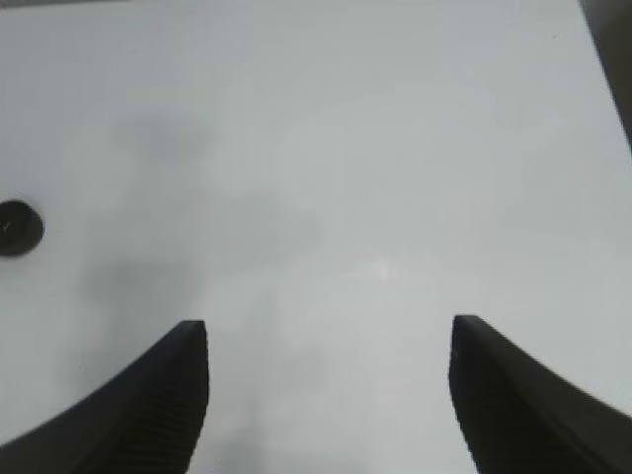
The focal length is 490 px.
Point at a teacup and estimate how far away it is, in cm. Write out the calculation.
Pixel: (18, 227)
Opposite edges: (22, 200), (22, 255)
Span in the image = 255 − 200 = 55 px
True span ≈ 5.1 cm
Depth = focal length × true span ÷ span in the image = 490 × 5.1 ÷ 55 = 45.4 cm
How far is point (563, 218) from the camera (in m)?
0.421
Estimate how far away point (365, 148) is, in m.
0.467
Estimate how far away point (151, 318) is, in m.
0.393
